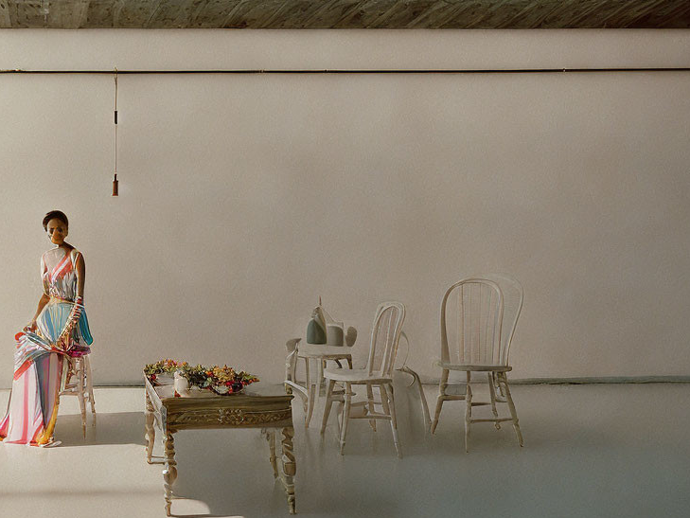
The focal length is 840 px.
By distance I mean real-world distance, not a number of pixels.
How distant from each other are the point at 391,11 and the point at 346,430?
163 inches

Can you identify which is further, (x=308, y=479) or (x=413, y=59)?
(x=413, y=59)

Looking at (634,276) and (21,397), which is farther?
(634,276)

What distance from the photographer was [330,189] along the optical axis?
825 centimetres

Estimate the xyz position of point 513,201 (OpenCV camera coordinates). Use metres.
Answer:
(1.67, -0.57, 8.38)

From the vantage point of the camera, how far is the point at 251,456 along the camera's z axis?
5.16m

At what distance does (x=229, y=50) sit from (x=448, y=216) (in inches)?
106

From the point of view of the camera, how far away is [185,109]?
813 centimetres

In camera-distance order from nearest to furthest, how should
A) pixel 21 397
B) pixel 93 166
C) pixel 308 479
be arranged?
1. pixel 308 479
2. pixel 21 397
3. pixel 93 166

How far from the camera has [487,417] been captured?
6568 millimetres

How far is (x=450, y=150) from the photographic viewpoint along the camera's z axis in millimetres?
8325

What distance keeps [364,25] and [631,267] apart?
3578 millimetres

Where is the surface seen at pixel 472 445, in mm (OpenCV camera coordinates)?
(831, 1212, 5461)

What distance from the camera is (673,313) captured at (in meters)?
8.51

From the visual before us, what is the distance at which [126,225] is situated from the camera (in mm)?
8098

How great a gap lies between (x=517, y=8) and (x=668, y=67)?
6.25ft

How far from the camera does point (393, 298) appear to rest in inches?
329

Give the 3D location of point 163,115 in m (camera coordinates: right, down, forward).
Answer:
(-1.75, -1.39, 8.12)

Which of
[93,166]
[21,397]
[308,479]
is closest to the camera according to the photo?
[308,479]

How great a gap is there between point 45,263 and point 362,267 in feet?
11.3

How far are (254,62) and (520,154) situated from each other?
2.77 metres

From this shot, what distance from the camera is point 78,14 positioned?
7.64 metres
